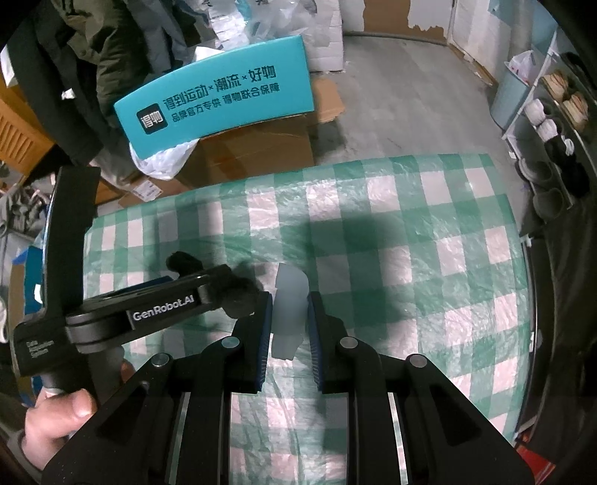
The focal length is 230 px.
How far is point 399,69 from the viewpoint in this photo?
0.76 m

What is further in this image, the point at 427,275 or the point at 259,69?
the point at 259,69

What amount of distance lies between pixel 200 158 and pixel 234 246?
28.5 centimetres

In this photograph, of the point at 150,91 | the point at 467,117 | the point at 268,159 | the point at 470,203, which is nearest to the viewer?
the point at 470,203

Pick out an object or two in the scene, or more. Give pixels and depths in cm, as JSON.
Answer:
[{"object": "pale grey sock", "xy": [289, 298], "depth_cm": 11.9}]

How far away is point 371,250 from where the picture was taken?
0.21 m

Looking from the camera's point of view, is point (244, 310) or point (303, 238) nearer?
point (244, 310)

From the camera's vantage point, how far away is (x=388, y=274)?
19.8cm

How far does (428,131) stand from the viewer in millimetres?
642

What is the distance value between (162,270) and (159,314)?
0.543 ft

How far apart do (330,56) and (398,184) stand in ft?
2.93

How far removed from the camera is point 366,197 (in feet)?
0.69

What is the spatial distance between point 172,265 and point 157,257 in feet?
0.24

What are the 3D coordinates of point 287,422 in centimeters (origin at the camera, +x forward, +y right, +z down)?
(17.7, -0.1, 18.0)

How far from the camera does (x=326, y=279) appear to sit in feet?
0.69

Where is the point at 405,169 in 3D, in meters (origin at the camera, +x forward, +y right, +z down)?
(0.204, 0.118, -0.072)

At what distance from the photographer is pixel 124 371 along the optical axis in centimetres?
10.1

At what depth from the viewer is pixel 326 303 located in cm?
20.6
